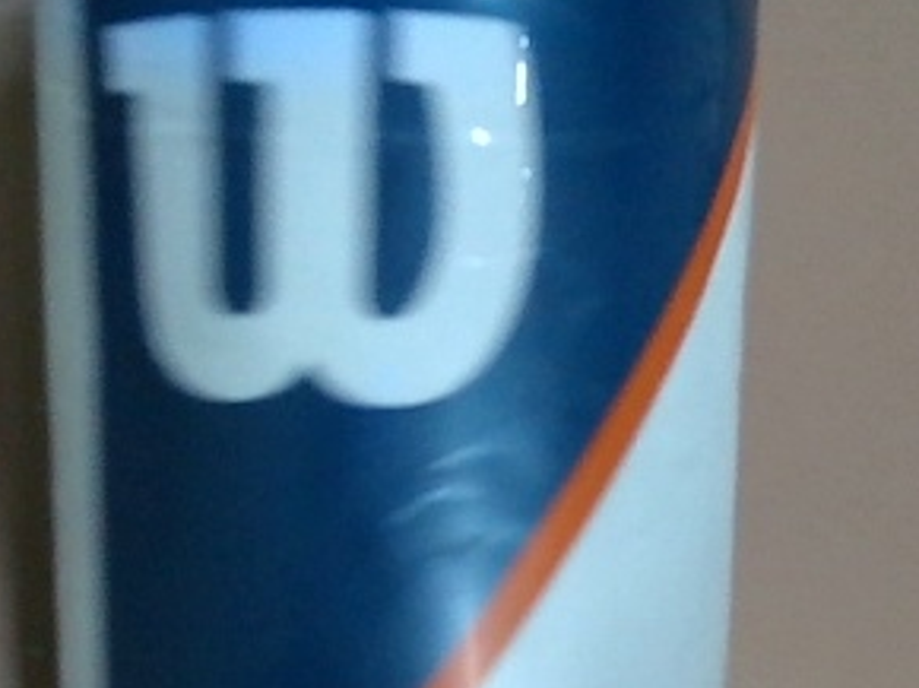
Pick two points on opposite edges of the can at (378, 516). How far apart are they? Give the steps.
True size ≈ 6.9 cm
Endpoints: (55, 516), (730, 516)
Size in the image = 730 − 55 = 675 px
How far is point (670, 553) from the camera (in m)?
0.121
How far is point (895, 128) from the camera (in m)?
0.204
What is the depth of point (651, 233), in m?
0.113
